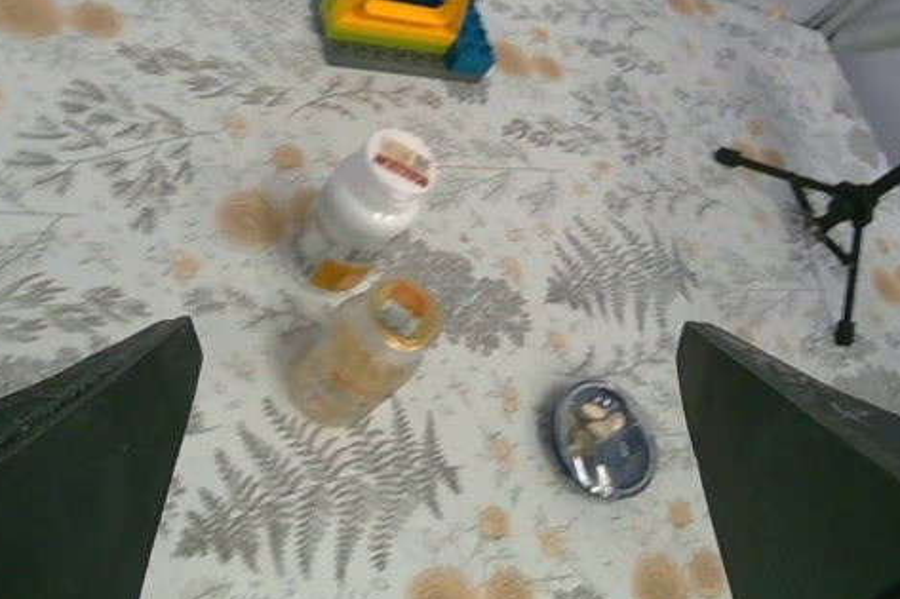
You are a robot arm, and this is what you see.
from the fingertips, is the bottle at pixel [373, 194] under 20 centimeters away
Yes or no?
no
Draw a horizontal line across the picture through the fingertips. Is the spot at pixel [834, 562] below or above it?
below
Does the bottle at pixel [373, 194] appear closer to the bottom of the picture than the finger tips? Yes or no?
no
